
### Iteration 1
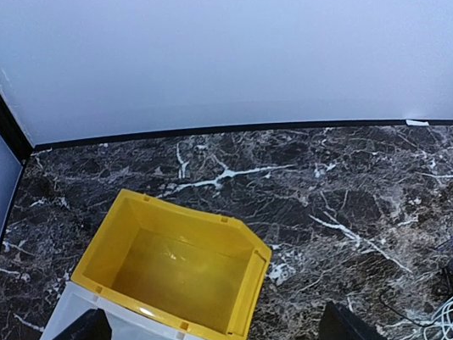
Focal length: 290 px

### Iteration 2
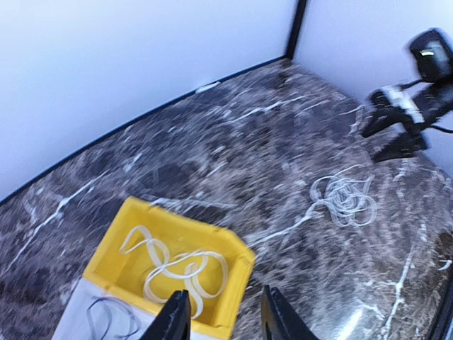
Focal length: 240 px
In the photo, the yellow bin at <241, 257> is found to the right of the gripper.
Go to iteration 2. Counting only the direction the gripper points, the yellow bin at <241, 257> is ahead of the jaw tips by 6.4 in.
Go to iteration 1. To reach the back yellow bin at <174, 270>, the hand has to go left.
